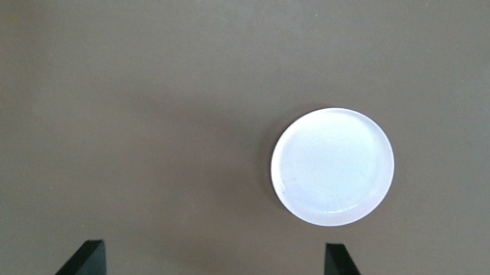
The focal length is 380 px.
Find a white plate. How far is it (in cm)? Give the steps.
Location: (331, 165)
Opposite edges: (272, 166), (393, 166)
Span in pixels = 393 - 272 = 121 px
Actual span ≈ 18.4 cm
Distance = focal length × actual span / span in pixels = 380 × 18.4 / 121 = 57.8 cm
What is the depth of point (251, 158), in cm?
58.2
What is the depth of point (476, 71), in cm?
55.4
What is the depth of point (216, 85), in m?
0.564
